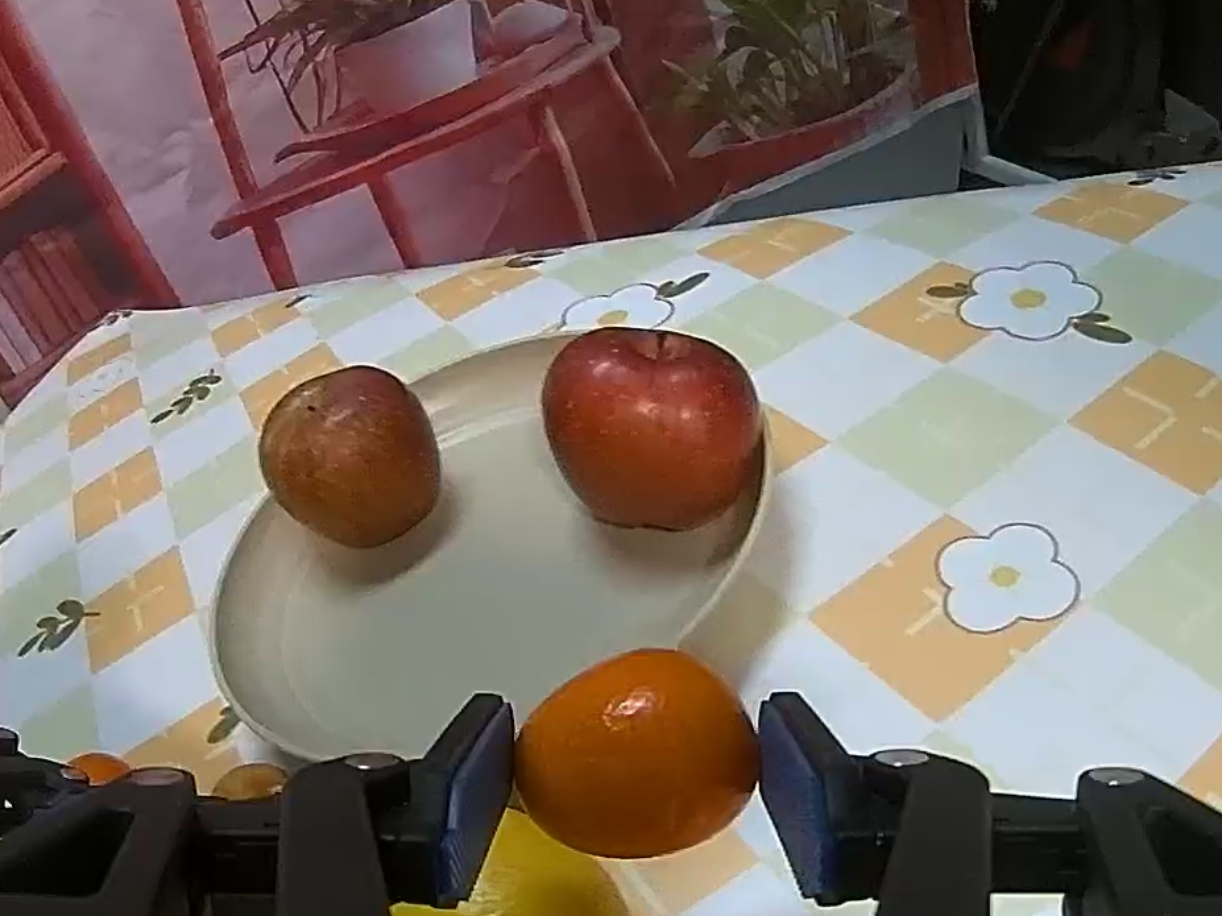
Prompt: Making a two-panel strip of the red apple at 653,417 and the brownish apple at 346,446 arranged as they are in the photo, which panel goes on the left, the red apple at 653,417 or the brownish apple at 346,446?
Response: The brownish apple.

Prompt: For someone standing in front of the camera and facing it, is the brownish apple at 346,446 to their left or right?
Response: Right.

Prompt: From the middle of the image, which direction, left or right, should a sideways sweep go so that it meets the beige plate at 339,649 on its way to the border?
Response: Left.

